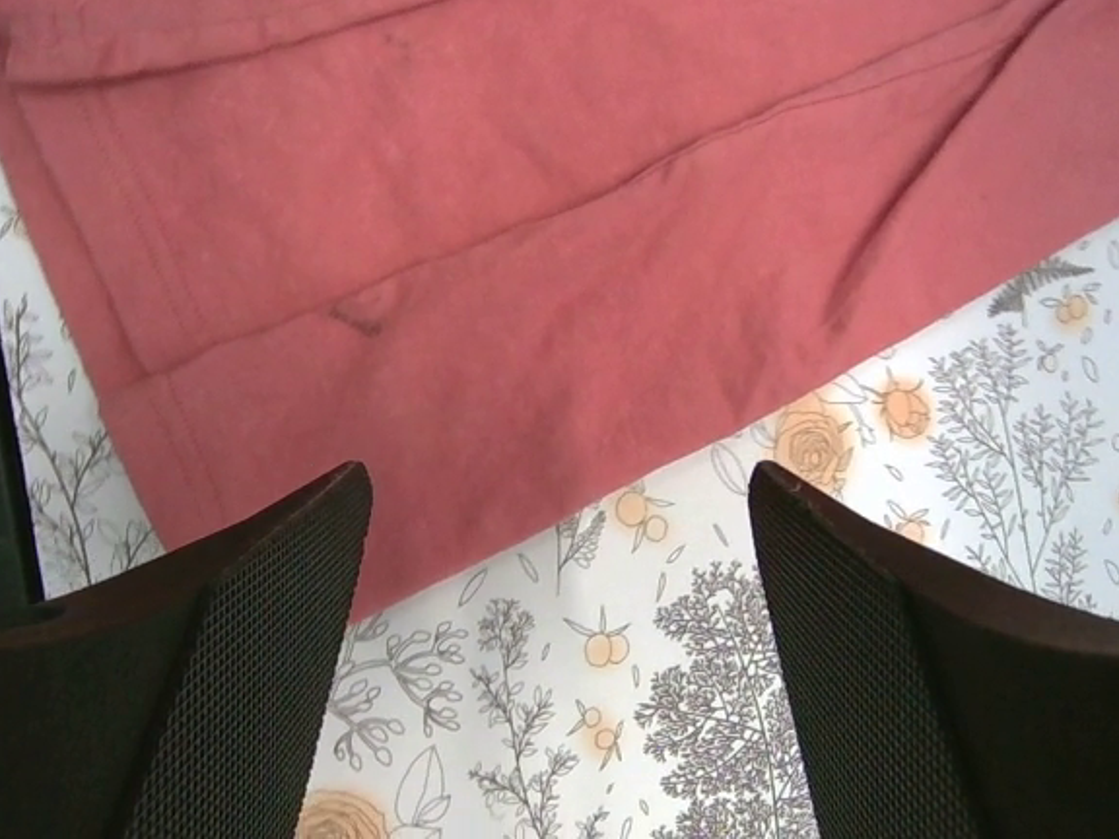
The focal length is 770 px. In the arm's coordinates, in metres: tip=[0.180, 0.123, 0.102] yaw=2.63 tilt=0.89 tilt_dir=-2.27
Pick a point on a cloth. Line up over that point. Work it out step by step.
Cloth: pixel (389, 189)
Spot straight below the gripper: (493, 441)
Gap right in the image ≈ -0.032 m
Gap up in the image ≈ 0.077 m
Image right, in the arm's axes = (cos(yaw), sin(yaw)) = (cos(2.63), sin(2.63)) = (-0.872, 0.490)
Image up, in the arm's axes = (-sin(yaw), cos(yaw)) = (-0.490, -0.872)
Move = gap right × image right + gap up × image up = -0.032 × (-0.872, 0.490) + 0.077 × (-0.490, -0.872) = (-0.010, -0.083) m
New position = tip + move = (0.180, 0.123) + (-0.010, -0.083) = (0.170, 0.040) m
Distance to move = √((-0.010)² + (-0.083)²) = 0.084 m
Lined up to begin with (within 0.02 m)? 0.084 ≥ 0.02, so no
